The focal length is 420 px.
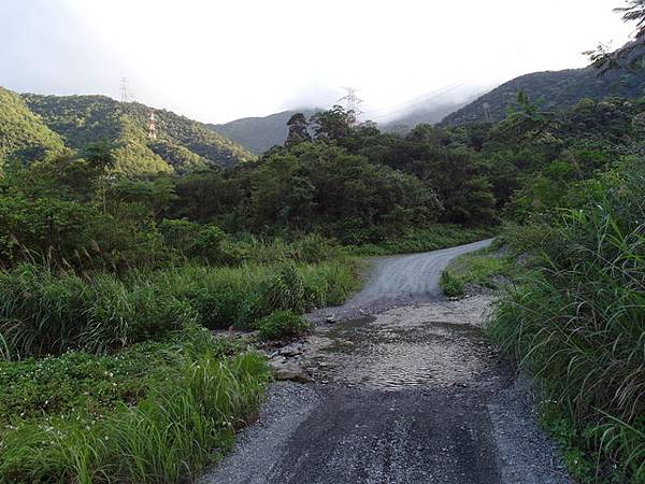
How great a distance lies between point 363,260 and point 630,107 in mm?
11538

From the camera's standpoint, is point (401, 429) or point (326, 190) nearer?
point (401, 429)

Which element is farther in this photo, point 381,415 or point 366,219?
point 366,219

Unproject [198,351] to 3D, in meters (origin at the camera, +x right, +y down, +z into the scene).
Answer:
(-1.50, 1.32, 5.07)

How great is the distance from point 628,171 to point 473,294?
7085 mm

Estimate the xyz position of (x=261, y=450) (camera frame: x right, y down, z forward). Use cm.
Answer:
(-48, 164, 332)

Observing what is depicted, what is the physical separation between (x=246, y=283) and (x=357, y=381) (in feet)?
15.4

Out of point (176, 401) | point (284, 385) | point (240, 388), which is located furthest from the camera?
point (284, 385)

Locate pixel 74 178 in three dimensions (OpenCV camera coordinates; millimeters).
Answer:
(-7683, -1983, 13039)

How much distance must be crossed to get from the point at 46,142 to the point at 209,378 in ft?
124

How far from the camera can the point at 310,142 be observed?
31.4 metres

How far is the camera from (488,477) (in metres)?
2.80

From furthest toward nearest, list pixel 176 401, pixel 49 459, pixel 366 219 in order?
pixel 366 219
pixel 176 401
pixel 49 459

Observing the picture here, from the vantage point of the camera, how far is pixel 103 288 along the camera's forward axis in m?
6.32

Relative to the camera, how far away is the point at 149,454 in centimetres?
279

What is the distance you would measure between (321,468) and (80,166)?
1284cm

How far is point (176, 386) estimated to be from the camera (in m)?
3.47

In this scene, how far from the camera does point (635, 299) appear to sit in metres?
2.54

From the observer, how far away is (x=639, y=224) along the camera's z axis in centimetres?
302

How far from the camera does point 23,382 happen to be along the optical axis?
13.5 feet

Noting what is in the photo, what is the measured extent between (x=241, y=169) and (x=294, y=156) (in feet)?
23.2

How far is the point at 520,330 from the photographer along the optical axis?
386 centimetres

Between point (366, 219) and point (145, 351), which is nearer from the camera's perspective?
point (145, 351)
